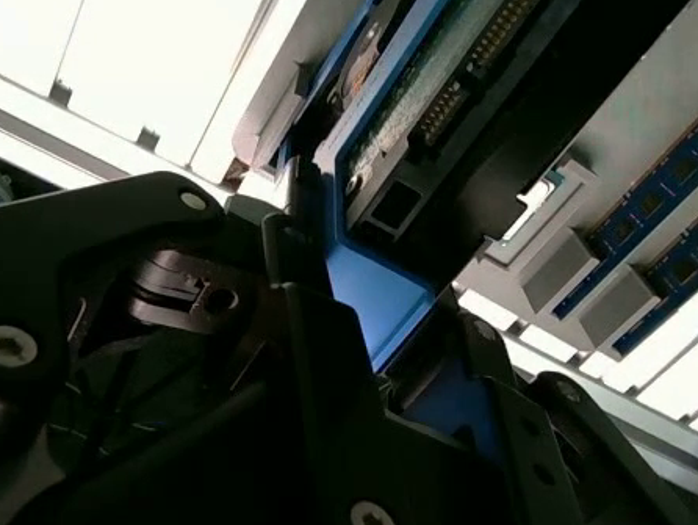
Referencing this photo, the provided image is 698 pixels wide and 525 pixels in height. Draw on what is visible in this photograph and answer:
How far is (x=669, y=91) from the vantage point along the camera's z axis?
0.251 m

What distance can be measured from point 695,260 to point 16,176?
1.156 meters

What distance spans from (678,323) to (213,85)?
0.252 metres

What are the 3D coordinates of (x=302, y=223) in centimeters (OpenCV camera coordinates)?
(-1.0, -0.8, 12.9)

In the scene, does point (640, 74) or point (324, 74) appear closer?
point (324, 74)

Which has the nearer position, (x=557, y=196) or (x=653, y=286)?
(x=557, y=196)

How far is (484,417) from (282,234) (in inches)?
1.96

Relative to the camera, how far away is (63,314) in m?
0.073

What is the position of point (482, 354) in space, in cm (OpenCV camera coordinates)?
(2.6, 1.8, 12.1)

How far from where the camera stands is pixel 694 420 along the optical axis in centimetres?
35.4

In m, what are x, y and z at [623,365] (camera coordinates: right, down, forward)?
(0.143, 0.054, 0.332)

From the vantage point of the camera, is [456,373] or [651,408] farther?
[651,408]

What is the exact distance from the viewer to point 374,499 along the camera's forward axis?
0.068m

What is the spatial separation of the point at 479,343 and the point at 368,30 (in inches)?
4.84

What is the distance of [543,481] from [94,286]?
2.81 inches

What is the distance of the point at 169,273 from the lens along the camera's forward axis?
0.103m

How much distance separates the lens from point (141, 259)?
3.93 inches

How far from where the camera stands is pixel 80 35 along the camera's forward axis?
0.237 meters

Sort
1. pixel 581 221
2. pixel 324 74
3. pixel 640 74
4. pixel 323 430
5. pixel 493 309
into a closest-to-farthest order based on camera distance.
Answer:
pixel 323 430
pixel 324 74
pixel 640 74
pixel 581 221
pixel 493 309

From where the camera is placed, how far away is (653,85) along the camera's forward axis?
0.821 feet

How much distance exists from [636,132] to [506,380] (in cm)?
18.2

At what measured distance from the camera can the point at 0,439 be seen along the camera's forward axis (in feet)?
0.202

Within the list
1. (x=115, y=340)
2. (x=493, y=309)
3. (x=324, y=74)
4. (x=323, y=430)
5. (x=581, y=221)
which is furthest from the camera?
(x=493, y=309)
